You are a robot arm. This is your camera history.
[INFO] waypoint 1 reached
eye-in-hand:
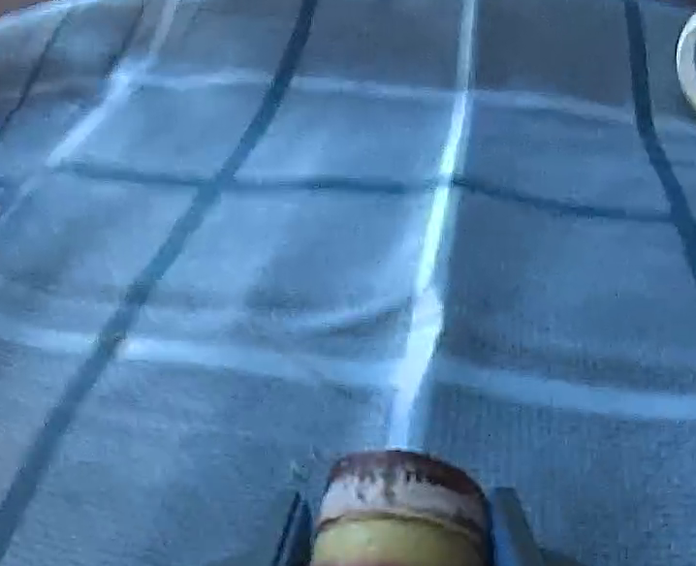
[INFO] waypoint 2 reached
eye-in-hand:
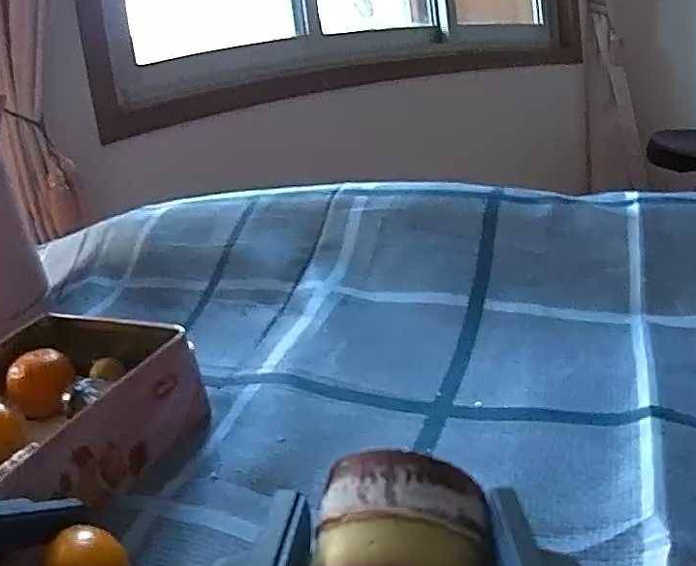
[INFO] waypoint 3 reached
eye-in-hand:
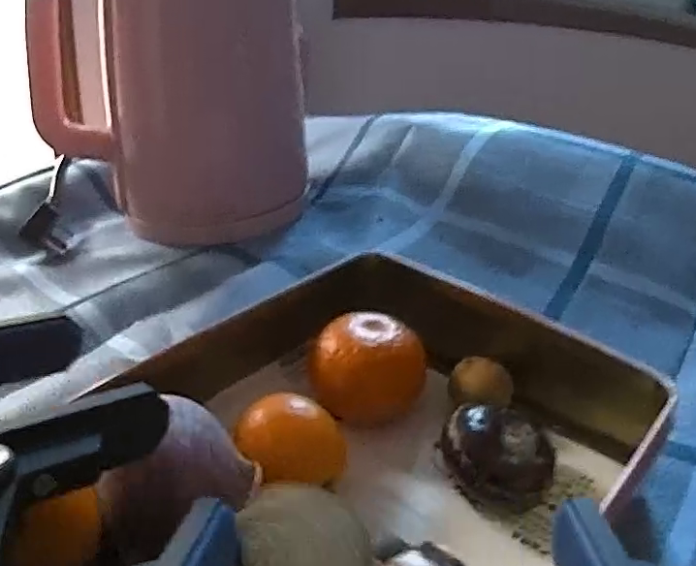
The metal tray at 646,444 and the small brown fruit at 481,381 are 0.078 m apart.
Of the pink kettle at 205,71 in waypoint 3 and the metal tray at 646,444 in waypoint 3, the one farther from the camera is the pink kettle.
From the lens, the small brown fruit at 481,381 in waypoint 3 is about 0.224 m away.
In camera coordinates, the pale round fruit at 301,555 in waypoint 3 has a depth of 0.121 m.
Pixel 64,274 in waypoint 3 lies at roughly 0.348 m from the camera.
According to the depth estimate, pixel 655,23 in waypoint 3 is 1.330 m from the camera.
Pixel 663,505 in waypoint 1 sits 0.127 m from the camera.
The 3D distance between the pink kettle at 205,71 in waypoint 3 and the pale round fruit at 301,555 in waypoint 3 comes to 0.307 m.
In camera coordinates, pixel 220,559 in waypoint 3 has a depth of 0.101 m.
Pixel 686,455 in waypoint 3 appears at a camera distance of 0.207 m.
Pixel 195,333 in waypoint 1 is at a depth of 0.187 m.
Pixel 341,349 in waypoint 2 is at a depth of 0.353 m.
